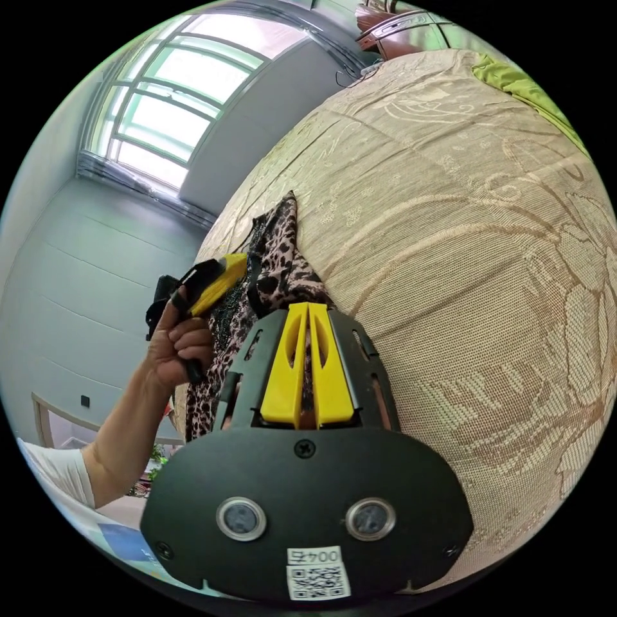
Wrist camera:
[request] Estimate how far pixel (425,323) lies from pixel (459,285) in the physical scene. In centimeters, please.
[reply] 3.1 cm
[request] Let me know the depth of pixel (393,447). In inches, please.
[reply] 1.7 in
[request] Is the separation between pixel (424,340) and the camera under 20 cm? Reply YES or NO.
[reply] YES
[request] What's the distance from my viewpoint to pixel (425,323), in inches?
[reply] 3.3 in
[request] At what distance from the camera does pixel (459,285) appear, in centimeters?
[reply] 7.9 cm
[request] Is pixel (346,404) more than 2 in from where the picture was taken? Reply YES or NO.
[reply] YES
